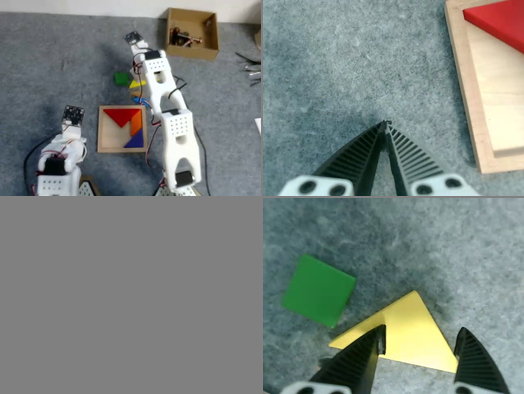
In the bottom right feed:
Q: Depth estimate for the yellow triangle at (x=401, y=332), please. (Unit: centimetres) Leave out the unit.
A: 12.3
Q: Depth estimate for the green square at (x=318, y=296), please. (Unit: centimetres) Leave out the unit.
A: 11.5
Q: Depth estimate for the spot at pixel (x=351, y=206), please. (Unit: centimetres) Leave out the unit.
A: 11.8
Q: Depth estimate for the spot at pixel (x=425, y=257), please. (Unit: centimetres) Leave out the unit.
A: 12.6
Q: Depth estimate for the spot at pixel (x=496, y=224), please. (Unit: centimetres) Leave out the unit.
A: 12.7
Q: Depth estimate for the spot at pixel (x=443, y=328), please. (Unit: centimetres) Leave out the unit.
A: 13.4
